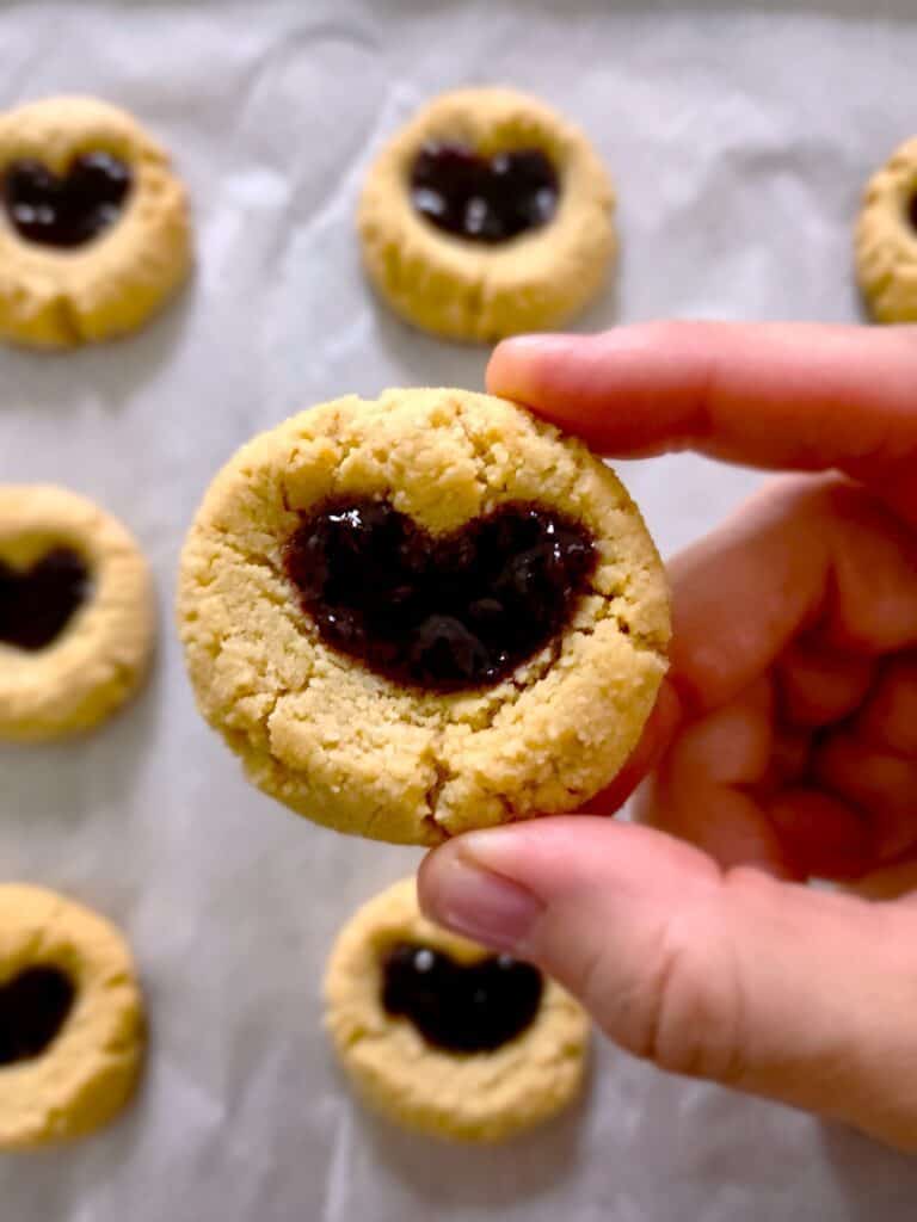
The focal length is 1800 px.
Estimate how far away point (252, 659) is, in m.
0.18
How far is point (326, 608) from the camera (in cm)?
18.2
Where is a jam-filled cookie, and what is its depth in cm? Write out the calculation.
Pixel: (420, 613)
Opposite edges: (183, 566), (663, 665)
Apparent span = √((663 - 183)² + (665 - 566)²) = 490 px
Physical span ≈ 5.0 cm
Depth = focal length × physical span / apparent span = 1800 × 5.0 / 490 = 18.4 cm
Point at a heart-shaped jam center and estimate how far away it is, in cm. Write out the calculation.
Pixel: (439, 588)
Opposite edges: (290, 578), (583, 591)
Apparent span = √((583 - 290)² + (591 - 578)²) = 293 px
Physical span ≈ 3.0 cm
Depth = focal length × physical span / apparent span = 1800 × 3.0 / 293 = 18.4 cm
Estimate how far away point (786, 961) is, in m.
0.18
